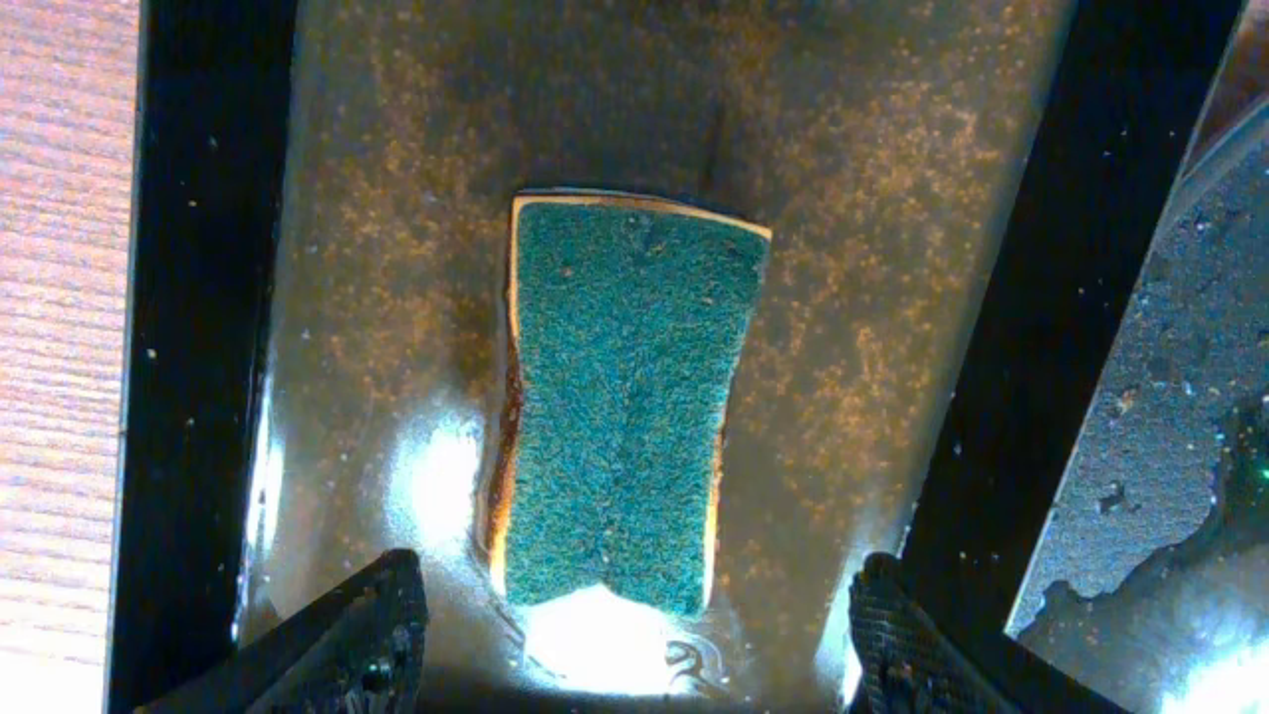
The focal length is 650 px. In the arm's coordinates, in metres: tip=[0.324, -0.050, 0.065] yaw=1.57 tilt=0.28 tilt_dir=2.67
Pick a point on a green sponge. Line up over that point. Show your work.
Green sponge: pixel (633, 397)
Spot straight below the gripper: (609, 476)
Error right in the picture ≈ 0.005 m
Error up in the picture ≈ 0.017 m
Picture right, in the arm's axes = (cos(yaw), sin(yaw)) = (cos(1.57), sin(1.57)) = (0.001, 1.000)
Picture up, in the arm's axes = (-sin(yaw), cos(yaw)) = (-1.000, 0.001)
Move = error right · picture right + error up · picture up = 0.005 · (0.001, 1.000) + 0.017 · (-1.000, 0.001) = (-0.017, 0.005) m
Target = tip + move = (0.324, -0.050) + (-0.017, 0.005) = (0.307, -0.045) m
Distance to move = √((-0.017)² + 0.005²) = 0.018 m
Lined up before the move (within 0.02 m)? 0.018 < 0.02, so yes
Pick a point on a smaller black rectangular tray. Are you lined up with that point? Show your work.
Smaller black rectangular tray: pixel (357, 237)
Spot straight below the gripper: (609, 476)
Error right in the picture ≈ -0.056 m
Error up in the picture ≈ 0.049 m
Picture right, in the arm's axes = (cos(yaw), sin(yaw)) = (cos(1.57), sin(1.57)) = (0.001, 1.000)
Picture up, in the arm's axes = (-sin(yaw), cos(yaw)) = (-1.000, 0.001)
Move = error right · picture right + error up · picture up = -0.056 · (0.001, 1.000) + 0.049 · (-1.000, 0.001) = (-0.049, -0.056) m
Target = tip + move = (0.324, -0.050) + (-0.049, -0.056) = (0.275, -0.106) m
Distance to move = √((-0.049)² + (-0.056)²) = 0.074 m
Lined up (within 0.02 m)? 0.074 ≥ 0.02, so no
